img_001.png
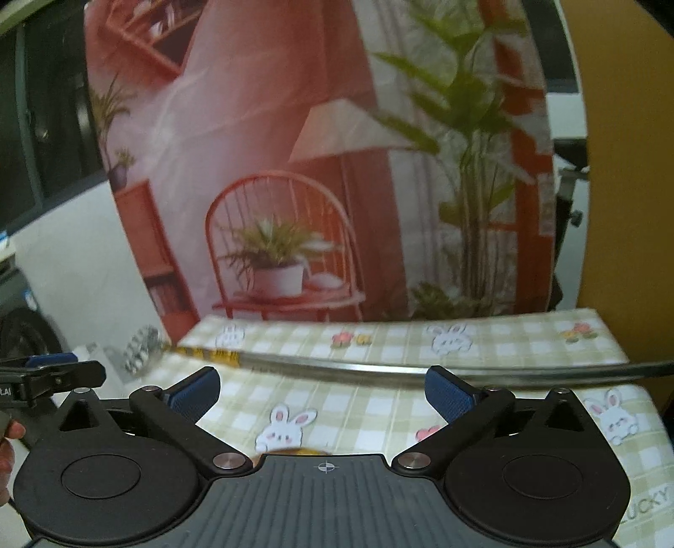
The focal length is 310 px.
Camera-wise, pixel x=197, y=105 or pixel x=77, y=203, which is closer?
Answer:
pixel x=197, y=105
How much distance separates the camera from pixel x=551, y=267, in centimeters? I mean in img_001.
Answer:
62.4
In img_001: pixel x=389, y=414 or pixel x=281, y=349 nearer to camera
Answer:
pixel x=389, y=414
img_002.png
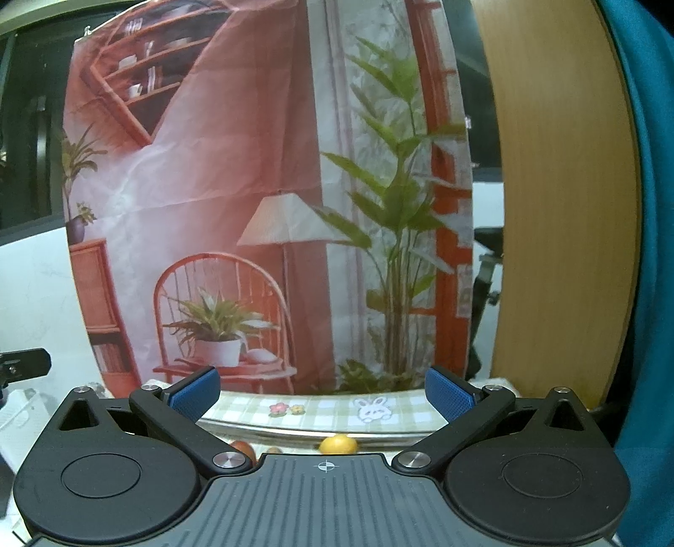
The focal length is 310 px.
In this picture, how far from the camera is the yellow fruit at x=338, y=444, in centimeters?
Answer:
45.5
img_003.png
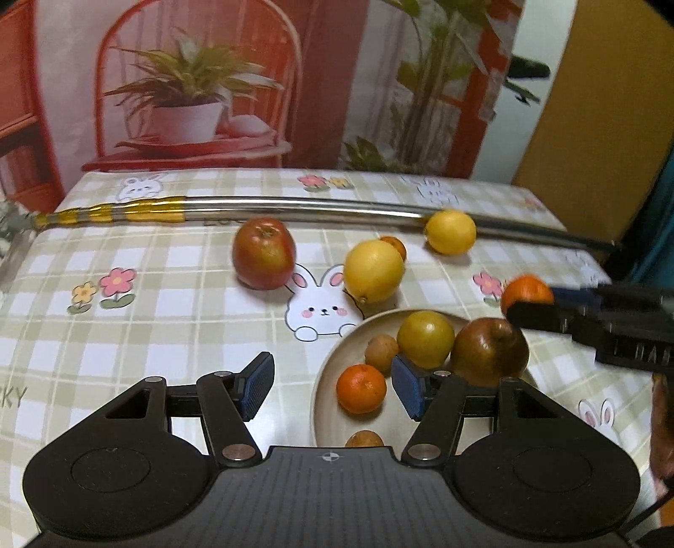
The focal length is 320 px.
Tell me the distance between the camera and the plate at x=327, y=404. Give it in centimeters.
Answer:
20.8
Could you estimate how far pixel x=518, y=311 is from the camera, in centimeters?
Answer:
16.4
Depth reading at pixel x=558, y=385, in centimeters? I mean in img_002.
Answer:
50.2
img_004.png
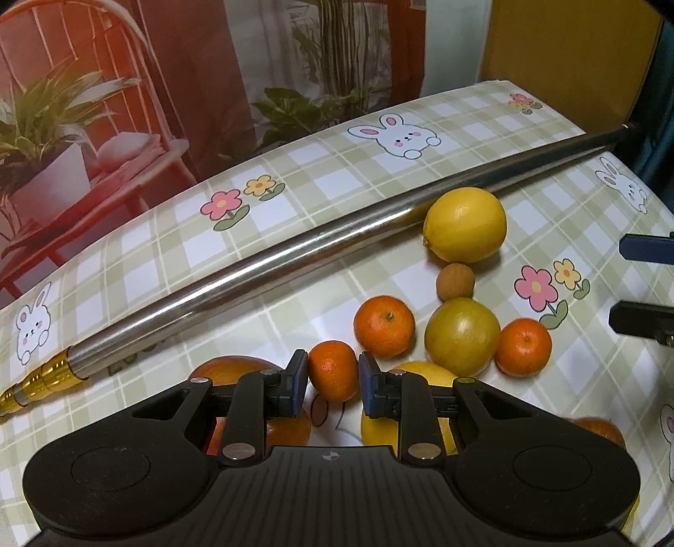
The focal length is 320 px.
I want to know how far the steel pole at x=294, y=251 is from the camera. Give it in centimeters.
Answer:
20.8
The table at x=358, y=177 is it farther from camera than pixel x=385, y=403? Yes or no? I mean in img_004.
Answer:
yes
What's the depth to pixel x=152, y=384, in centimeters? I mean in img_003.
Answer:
8.6
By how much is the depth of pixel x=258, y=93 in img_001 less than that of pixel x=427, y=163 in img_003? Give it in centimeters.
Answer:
11.9
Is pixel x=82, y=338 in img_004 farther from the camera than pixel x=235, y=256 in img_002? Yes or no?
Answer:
no
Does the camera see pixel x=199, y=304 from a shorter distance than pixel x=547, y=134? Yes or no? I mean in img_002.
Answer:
no
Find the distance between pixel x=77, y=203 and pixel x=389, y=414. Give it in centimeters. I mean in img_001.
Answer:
150.6
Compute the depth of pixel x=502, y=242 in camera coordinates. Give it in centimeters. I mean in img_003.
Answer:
41.8
